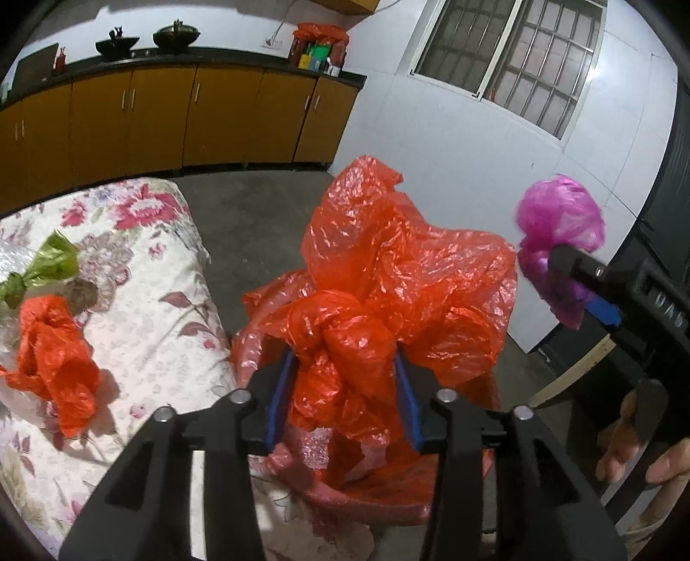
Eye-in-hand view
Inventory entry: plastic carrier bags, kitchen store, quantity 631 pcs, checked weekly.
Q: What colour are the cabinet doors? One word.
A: Brown
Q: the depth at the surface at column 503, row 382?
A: 95.0 cm.
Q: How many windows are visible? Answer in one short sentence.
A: There is one window.
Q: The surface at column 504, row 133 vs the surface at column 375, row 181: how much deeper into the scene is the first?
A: 85.9 cm.
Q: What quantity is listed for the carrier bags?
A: 631 pcs
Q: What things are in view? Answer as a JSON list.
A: ["plastic bags", "floral tablecloth", "cabinets", "counter", "cookware", "barred window", "gripper", "hand"]
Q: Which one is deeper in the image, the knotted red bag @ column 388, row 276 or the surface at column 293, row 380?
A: The knotted red bag @ column 388, row 276.
